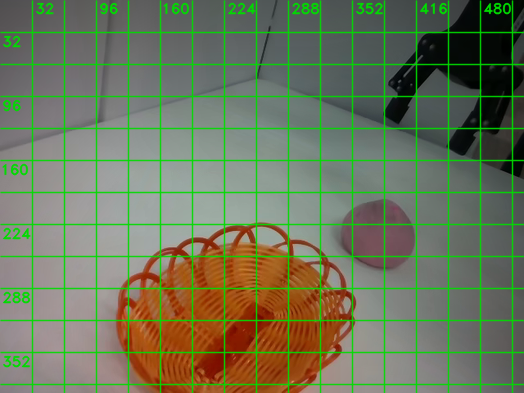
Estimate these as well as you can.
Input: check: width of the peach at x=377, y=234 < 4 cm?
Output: nope
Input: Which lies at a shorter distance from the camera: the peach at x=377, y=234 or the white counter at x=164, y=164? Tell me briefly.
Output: I'd say the peach.
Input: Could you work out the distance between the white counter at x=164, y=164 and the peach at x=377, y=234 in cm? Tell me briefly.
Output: They're about 22.3 cm apart.
